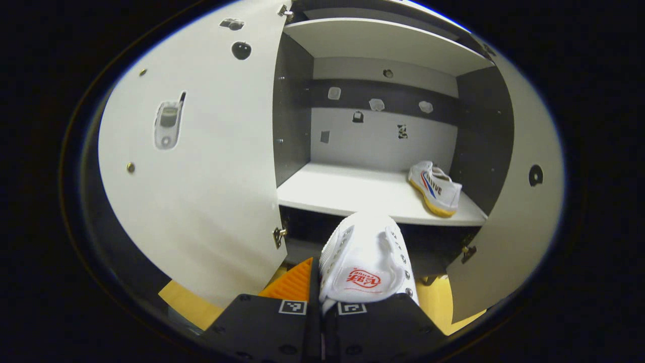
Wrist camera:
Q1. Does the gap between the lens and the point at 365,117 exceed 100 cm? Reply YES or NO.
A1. NO

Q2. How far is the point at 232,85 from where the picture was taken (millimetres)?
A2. 138 mm or so.

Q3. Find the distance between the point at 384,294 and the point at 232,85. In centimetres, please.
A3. Around 26.3 cm, point to point.

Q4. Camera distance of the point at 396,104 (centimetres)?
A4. Roughly 40.0 cm.

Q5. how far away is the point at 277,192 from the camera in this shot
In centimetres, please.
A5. The depth is 33.8 cm.

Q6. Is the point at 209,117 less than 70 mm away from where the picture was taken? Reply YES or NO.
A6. NO

